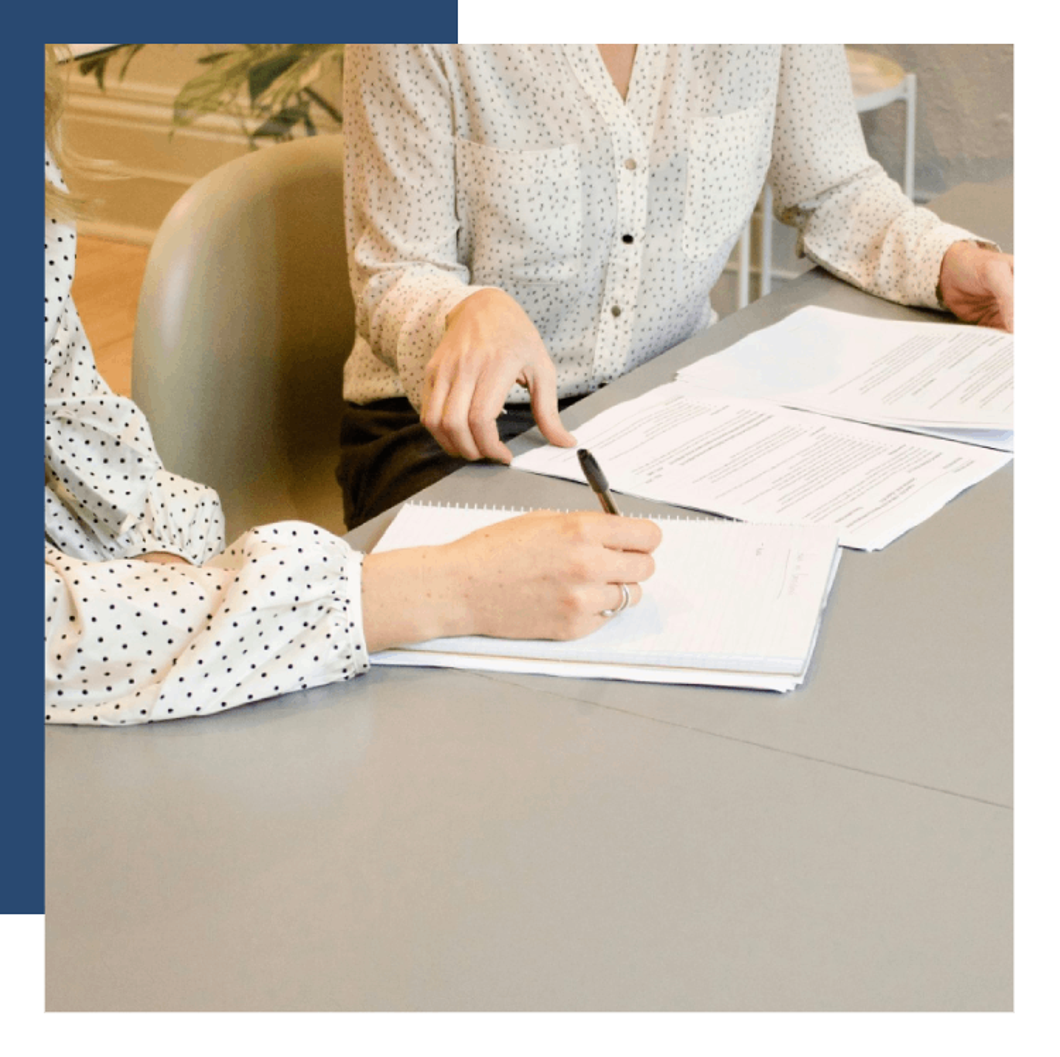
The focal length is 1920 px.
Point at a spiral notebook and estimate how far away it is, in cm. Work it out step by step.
Location: (677, 613)
Edge pixels: (372, 656), (826, 601)
Span in pixels = √((826 − 372)² + (656 − 601)²) = 457 px
True span ≈ 25.1 cm
Depth = focal length × true span ÷ span in pixels = 1920 × 25.1 ÷ 457 = 105.5 cm
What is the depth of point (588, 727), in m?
0.991
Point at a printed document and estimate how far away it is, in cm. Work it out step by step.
Location: (770, 465)
Edge pixels: (525, 452), (995, 469)
Span in pixels = √((995 − 525)² + (469 − 452)²) = 470 px
True span ≈ 30.3 cm
Depth = focal length × true span ÷ span in pixels = 1920 × 30.3 ÷ 470 = 123.8 cm
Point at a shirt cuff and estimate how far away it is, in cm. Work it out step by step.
Location: (356, 612)
Edge pixels: (351, 548), (361, 674)
Span in pixels = √((361 − 351)² + (674 − 548)²) = 126 px
True span ≈ 6.8 cm
Depth = focal length × true span ÷ span in pixels = 1920 × 6.8 ÷ 126 = 103.6 cm
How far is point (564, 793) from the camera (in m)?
0.950
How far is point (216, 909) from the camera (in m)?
0.894
